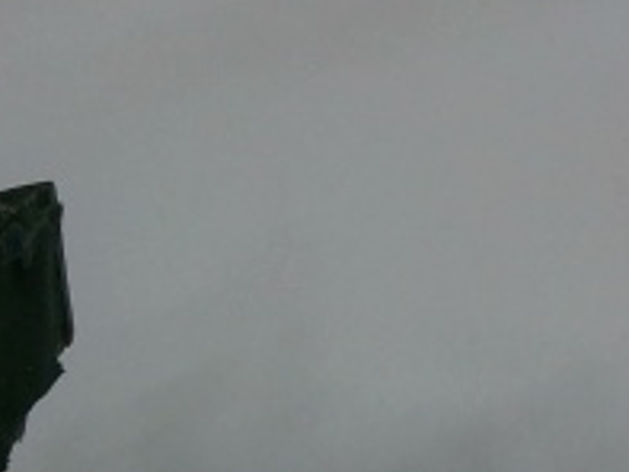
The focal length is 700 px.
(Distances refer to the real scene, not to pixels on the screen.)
Q1. How long would a straight line from the spot at <346, 275> to the spot at <279, 326> be? Roughly is fine. Answer in a sentence.
A1. The segment joining the spot at <346, 275> and the spot at <279, 326> has a length of 1 inch.

Q2. Out of the spot at <62, 27> and the spot at <68, 435>, which one is the farther away? Answer in a sentence.
A2. Between the spot at <62, 27> and the spot at <68, 435>, the greater distance from the camera belongs to the spot at <62, 27>.

Q3. camera to the spot at <148, 71> distance pls
Roughly is fine. Answer in a sentence.
A3. Looking through the camera, the spot at <148, 71> is about 12 inches away.

Q4. How far from the camera would you say the spot at <193, 317> is? Roughly is fine. Answer in a sentence.
A4. In camera coordinates, the spot at <193, 317> has a depth of 8 inches.

Q5. Between the spot at <62, 27> and the spot at <106, 33>, what's the distance? Roughly is fine. Answer in a sentence.
A5. The distance from the spot at <62, 27> to the spot at <106, 33> is 1 inch.

